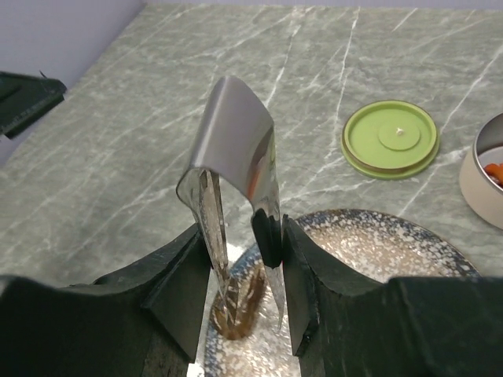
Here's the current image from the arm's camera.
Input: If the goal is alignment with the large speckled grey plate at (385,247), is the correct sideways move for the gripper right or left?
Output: right
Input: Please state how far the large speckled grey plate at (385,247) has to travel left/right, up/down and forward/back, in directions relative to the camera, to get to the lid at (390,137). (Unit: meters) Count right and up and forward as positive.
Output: [0.030, 0.122, 0.059]
